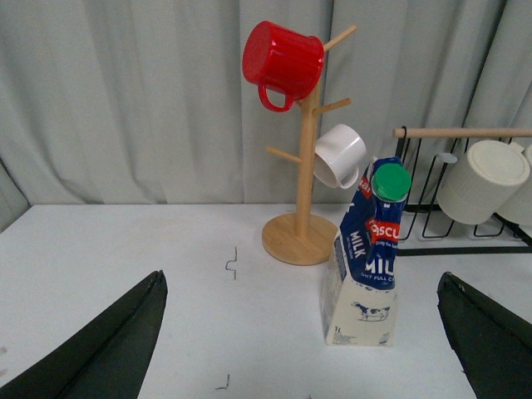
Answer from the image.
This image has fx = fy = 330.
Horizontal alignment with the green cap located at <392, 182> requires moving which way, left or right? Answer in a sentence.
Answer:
Horizontally, the green cap located at <392, 182> is offset from the gripper to the right.
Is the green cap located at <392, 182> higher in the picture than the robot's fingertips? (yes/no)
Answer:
Yes.
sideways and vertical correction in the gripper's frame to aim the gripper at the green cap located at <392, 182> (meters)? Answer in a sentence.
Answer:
The alignment correction needed for the green cap located at <392, 182> in gripper coordinates is 0.094 m right and 0.050 m down.
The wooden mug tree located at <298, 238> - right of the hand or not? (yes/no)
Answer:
yes
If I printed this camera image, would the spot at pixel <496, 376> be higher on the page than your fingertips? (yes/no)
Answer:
No.
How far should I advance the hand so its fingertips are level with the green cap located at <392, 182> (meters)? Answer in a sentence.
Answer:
The approach depth from the fingertips to the green cap located at <392, 182> is about 0.165 m.
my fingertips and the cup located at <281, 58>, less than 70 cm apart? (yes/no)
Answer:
yes
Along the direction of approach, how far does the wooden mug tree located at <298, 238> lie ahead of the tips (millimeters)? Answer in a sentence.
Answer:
The axial distance from the jaws to the wooden mug tree located at <298, 238> is 339 mm.
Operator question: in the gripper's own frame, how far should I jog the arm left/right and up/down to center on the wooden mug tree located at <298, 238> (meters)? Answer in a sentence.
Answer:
The in-plane displacement from the gripper axis to the wooden mug tree located at <298, 238> amounts to 0.041 m right and 0.232 m down.
